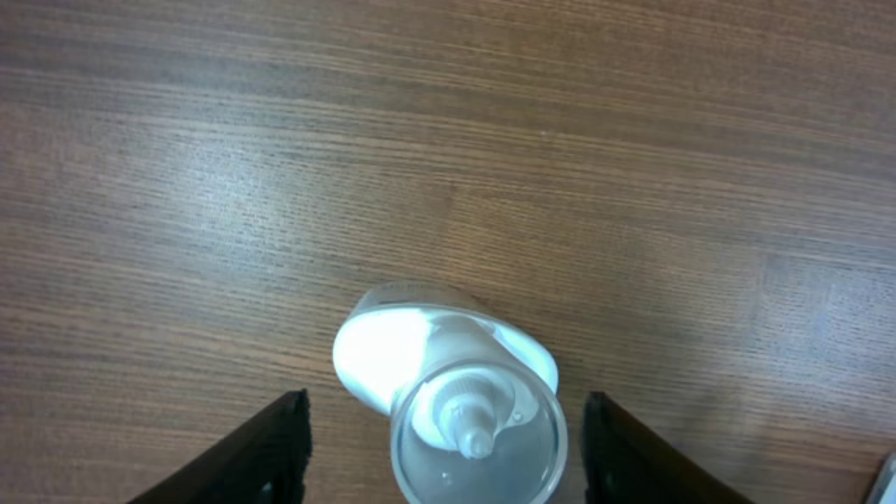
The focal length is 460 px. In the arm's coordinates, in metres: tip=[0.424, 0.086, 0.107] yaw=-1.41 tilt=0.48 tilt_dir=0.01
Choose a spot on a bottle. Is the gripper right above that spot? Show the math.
Bottle: pixel (490, 368)
Going straight down, the gripper lands at: (444, 414)
Offset right in the picture ≈ 0.006 m
Offset up in the picture ≈ 0.013 m
Picture right, in the arm's axes = (cos(yaw), sin(yaw)) = (cos(-1.41), sin(-1.41)) = (0.160, -0.987)
Picture up, in the arm's axes = (-sin(yaw), cos(yaw)) = (0.987, 0.160)
Move = offset right × picture right + offset up × picture up = 0.006 × (0.160, -0.987) + 0.013 × (0.987, 0.160) = (0.014, -0.004) m
New position = tip + move = (0.424, 0.086) + (0.014, -0.004) = (0.438, 0.082) m
Distance to move = √(0.014² + (-0.004)²) = 0.015 m
Lined up (within 0.02 m)? 0.015 < 0.02, so yes
